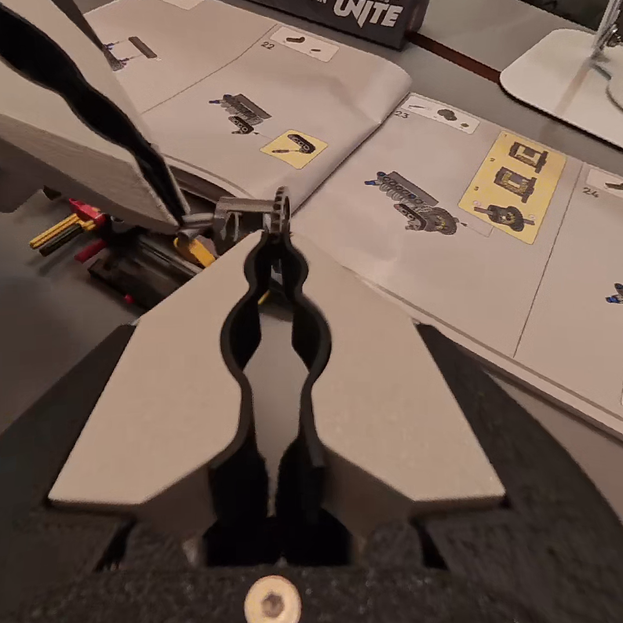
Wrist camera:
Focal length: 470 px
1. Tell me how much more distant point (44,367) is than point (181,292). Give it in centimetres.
9 cm
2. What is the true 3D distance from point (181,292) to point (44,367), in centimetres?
13 cm
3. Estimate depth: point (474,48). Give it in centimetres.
41 cm
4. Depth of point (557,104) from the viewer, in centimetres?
37 cm
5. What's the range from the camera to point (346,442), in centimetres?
7 cm
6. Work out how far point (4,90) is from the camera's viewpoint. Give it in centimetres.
12 cm
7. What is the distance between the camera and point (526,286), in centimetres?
25 cm
